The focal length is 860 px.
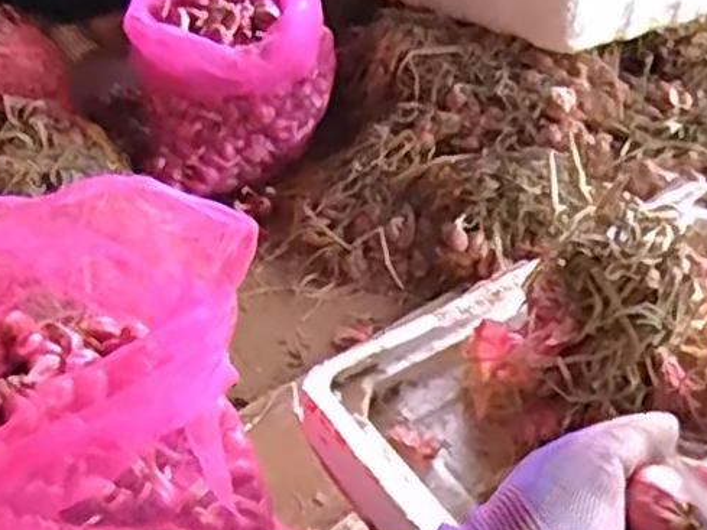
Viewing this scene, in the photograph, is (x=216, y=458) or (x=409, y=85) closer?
(x=216, y=458)

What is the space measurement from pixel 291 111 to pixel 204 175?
0.581ft

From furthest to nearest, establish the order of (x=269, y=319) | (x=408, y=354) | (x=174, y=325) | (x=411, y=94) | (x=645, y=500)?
(x=411, y=94) > (x=269, y=319) > (x=408, y=354) > (x=174, y=325) > (x=645, y=500)

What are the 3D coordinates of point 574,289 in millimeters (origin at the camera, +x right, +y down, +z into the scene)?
(131, 14, 515)

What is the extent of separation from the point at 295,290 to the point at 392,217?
184mm

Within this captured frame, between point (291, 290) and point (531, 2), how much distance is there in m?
0.598

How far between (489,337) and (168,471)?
0.775 ft

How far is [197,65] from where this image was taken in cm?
131.3

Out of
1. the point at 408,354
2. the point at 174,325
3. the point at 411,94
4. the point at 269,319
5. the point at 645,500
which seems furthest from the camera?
the point at 411,94

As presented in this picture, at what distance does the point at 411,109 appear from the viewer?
136.7 centimetres

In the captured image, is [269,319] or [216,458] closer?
[216,458]

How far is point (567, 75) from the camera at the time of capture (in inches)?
54.05

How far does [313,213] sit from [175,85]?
0.296m

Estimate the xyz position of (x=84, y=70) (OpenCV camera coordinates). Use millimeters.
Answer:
(-526, -382, 1656)

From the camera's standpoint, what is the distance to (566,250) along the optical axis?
0.525 m

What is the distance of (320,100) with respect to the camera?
142.2cm

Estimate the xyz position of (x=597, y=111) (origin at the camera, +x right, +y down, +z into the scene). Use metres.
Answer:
(0.381, -0.240, 1.360)

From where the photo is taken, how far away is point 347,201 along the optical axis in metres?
1.336

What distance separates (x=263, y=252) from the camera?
1.333 metres

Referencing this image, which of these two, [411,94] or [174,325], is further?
[411,94]

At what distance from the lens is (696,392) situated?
0.495 m

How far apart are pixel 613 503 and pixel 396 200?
1.037m

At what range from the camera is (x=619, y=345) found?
1.651ft
